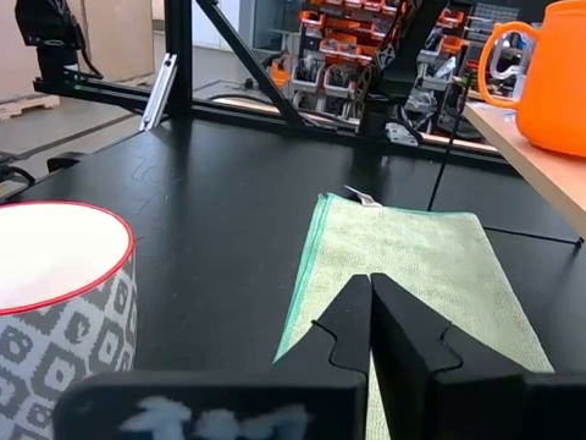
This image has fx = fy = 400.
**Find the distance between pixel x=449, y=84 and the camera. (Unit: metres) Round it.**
Around 2.14 m

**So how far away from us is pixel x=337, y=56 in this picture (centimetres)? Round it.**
Around 223 cm

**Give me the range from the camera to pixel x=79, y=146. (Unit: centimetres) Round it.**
Around 283 cm

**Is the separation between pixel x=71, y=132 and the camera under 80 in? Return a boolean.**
False

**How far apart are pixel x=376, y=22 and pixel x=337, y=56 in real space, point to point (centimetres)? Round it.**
Around 29 cm

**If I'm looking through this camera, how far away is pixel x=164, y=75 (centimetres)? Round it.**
Around 70 cm

